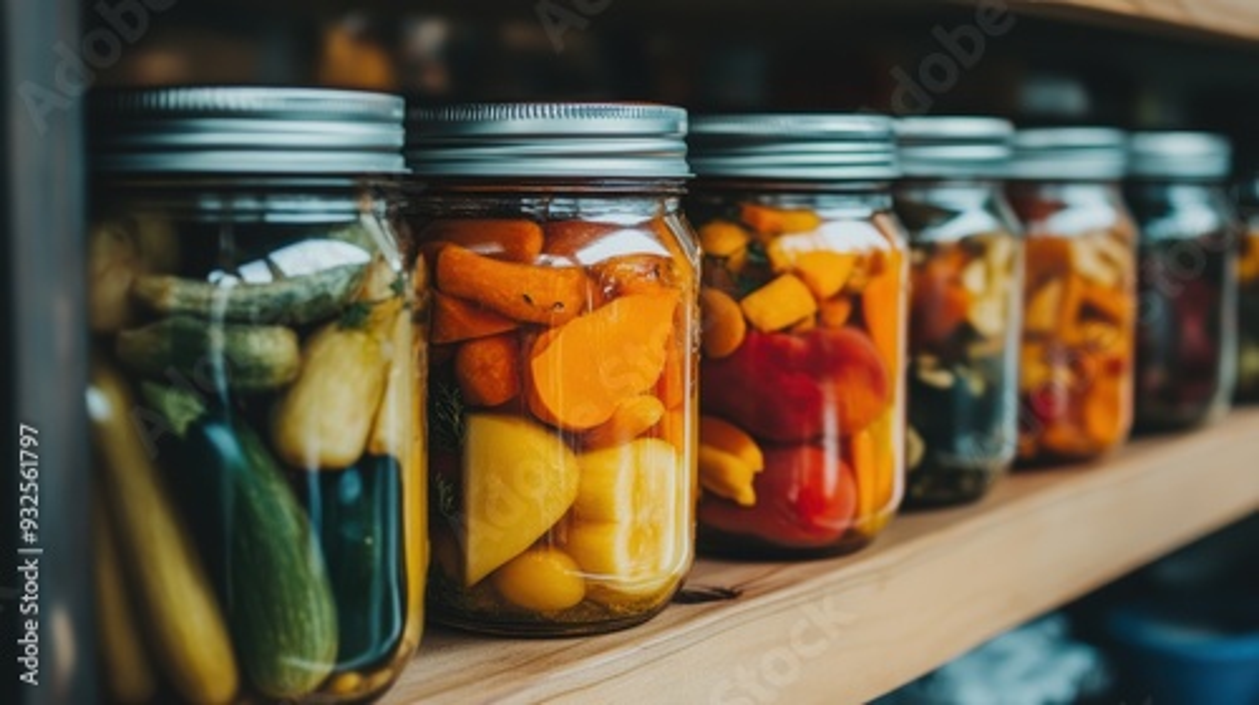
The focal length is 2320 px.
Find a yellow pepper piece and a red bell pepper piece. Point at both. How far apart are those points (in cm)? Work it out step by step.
Yellow pepper piece: pixel (540, 580), depth ≈ 74.5 cm
Red bell pepper piece: pixel (799, 383), depth ≈ 83.0 cm
Difference in the image plane ≈ 10.9 cm
Depth difference = 83.0 - 74.5 = 8.5 cm
Straight-line distance = √(difference in the image plane² + depth difference²) = √(10.9² + 8.5²) = 13.8 cm
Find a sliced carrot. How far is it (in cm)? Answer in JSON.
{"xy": [514, 285], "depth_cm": 72.6}
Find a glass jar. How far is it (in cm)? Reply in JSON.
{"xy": [555, 361], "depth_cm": 72.7}
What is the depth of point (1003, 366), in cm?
96.9
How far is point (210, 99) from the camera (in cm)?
64.0
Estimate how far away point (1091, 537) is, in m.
1.02
